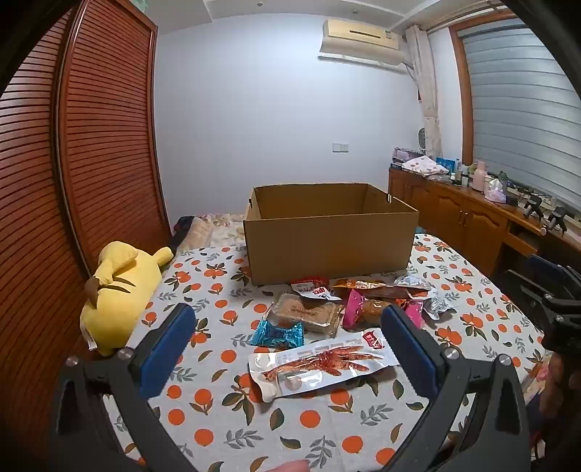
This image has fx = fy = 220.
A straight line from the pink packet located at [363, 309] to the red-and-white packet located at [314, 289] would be 9 cm long.
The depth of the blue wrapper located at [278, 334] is 26 cm.
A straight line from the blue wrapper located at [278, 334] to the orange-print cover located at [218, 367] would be 9 cm long.
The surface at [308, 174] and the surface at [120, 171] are 174 cm apart.
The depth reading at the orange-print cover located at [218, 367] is 23 cm.
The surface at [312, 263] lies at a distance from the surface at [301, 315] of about 10 cm.
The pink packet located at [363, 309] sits 28 cm from the camera.
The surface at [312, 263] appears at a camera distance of 37 cm.
